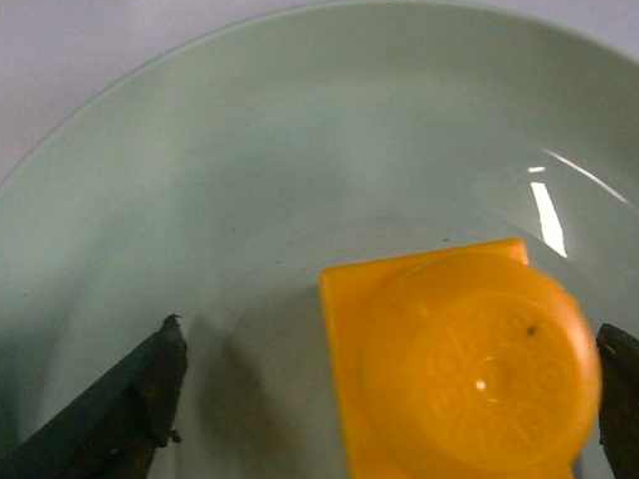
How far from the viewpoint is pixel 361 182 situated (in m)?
0.112

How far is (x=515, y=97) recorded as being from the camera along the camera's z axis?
0.109 m

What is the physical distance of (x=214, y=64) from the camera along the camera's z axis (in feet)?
0.329

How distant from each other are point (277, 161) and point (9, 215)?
5.2 cm

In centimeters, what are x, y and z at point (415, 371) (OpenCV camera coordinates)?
(1.2, 1.6, 6.2)

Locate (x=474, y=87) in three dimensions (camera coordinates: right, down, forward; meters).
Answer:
(0.034, -0.034, 0.110)

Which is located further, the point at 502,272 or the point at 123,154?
the point at 123,154

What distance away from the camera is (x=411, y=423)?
0.203ft

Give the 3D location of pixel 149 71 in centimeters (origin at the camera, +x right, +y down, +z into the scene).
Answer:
(-3.2, -3.2, 9.7)

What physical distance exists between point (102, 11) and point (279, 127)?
56 mm

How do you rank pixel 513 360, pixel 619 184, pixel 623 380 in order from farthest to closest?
pixel 619 184 > pixel 623 380 > pixel 513 360

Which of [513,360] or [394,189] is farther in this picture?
[394,189]

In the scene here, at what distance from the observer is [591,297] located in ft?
0.355

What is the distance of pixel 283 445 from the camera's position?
0.102 metres

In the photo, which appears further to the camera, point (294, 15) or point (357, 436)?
point (294, 15)

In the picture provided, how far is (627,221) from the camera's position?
0.363 feet

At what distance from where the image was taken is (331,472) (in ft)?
0.327

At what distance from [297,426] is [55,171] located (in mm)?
68

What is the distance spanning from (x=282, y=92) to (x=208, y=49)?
17 mm

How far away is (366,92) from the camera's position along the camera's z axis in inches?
4.35

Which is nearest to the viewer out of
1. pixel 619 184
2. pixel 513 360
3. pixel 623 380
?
pixel 513 360

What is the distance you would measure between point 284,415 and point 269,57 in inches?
2.87

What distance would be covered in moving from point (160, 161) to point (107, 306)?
3.2 cm
